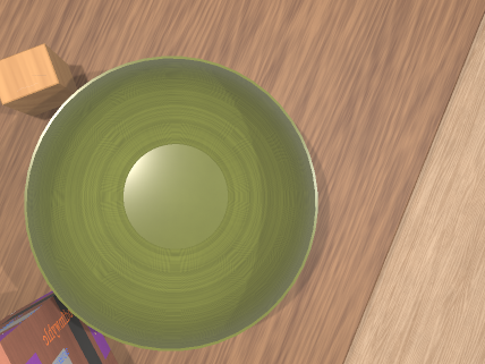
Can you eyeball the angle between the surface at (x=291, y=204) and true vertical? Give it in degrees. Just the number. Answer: 25
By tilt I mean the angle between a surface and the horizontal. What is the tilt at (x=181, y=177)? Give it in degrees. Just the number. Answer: 0
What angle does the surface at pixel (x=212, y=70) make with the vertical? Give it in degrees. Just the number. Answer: 6
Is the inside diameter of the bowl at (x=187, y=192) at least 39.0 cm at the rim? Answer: No
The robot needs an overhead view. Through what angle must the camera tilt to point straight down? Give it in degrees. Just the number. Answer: 6
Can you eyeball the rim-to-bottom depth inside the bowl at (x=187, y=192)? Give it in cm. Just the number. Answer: 8.9
